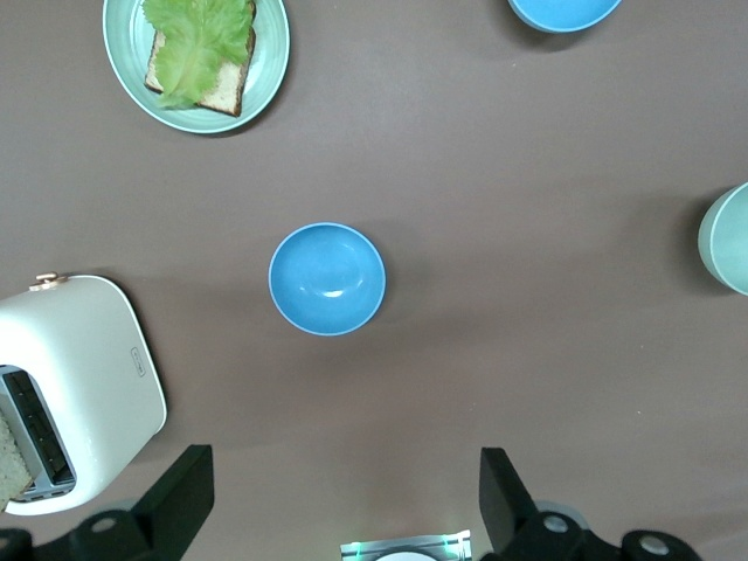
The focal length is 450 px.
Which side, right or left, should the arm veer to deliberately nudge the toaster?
Left.
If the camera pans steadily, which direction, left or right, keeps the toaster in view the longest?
Left.
